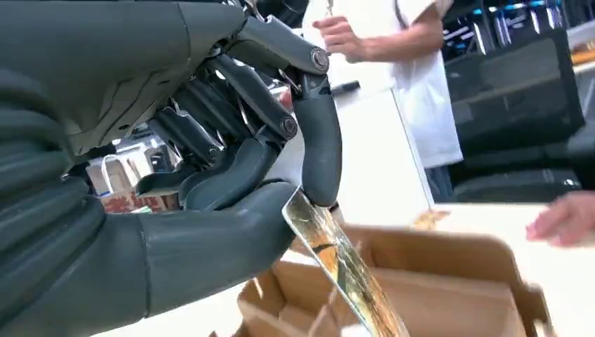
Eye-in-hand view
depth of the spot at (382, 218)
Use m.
0.389

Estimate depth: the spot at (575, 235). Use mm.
247

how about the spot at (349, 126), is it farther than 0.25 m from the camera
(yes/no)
Yes

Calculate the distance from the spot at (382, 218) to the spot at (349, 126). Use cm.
12.6

